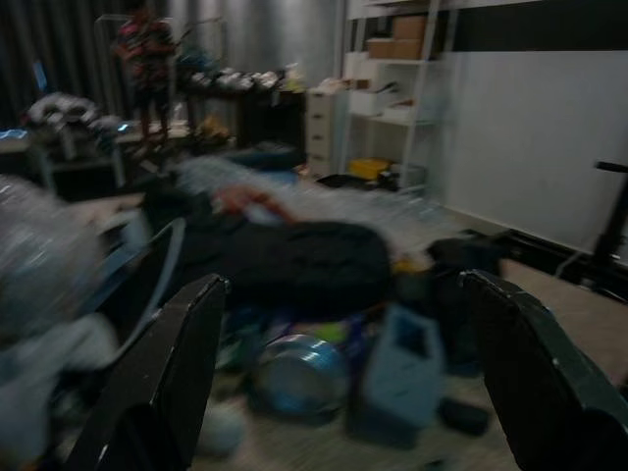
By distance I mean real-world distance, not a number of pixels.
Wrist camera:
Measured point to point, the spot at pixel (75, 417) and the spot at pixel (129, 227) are 15.8 cm apart.
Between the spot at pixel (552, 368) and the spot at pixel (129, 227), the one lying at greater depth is the spot at pixel (129, 227).
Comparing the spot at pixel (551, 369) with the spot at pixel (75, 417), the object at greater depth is the spot at pixel (75, 417).
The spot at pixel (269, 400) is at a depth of 26.0 cm.
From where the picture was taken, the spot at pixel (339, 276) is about 29.4 cm away.
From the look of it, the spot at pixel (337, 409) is 25.9 cm from the camera.
